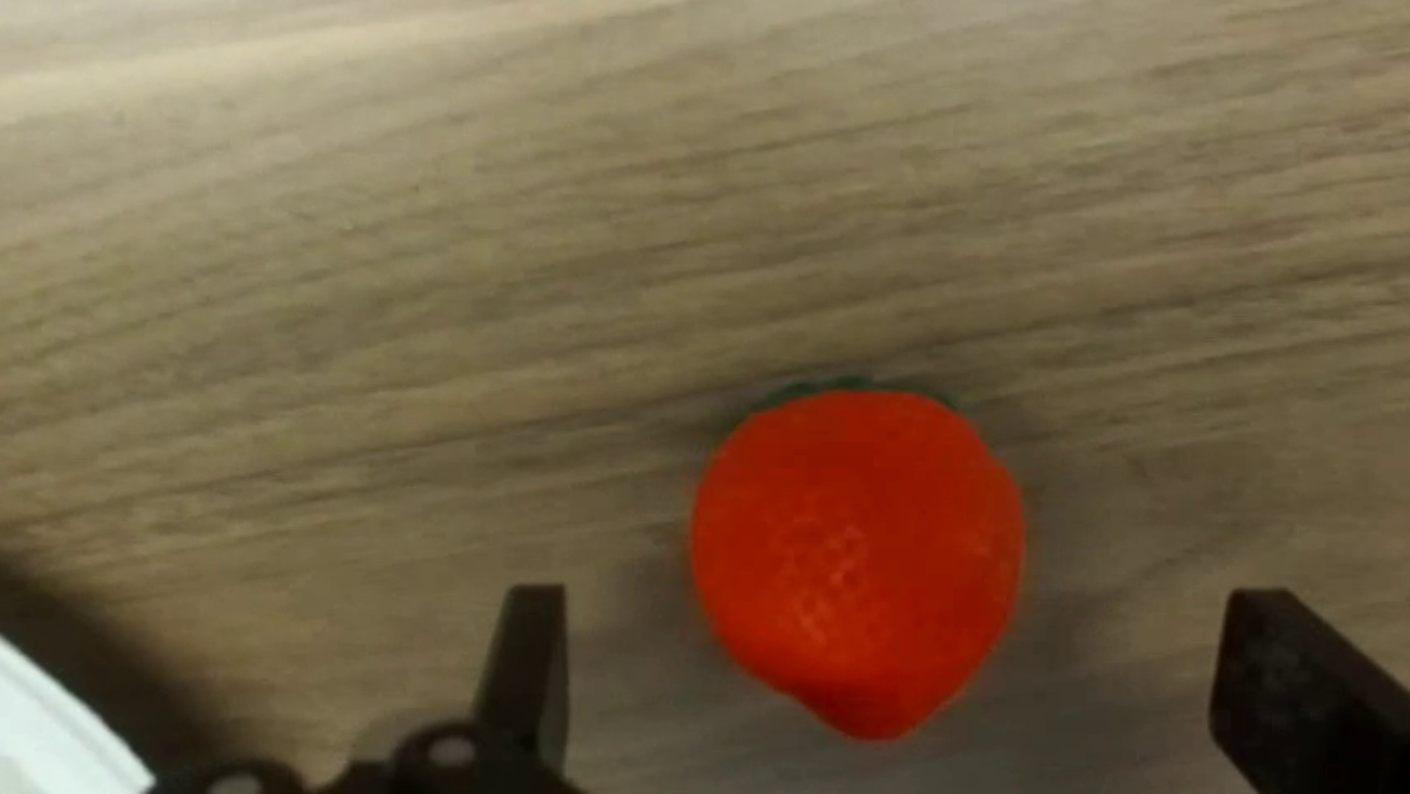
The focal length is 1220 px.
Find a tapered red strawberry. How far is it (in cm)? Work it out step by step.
Pixel: (854, 545)
Edge pixels: (721, 444), (994, 648)
Apparent span = sqrt((994 - 721)^2 + (648 - 444)^2) = 341 px
Real span: about 4.4 cm
Depth = focal length * real span / apparent span = 1220 * 4.4 / 341 = 15.7 cm
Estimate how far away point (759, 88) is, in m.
0.175
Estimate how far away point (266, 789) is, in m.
0.107
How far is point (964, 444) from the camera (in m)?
0.160
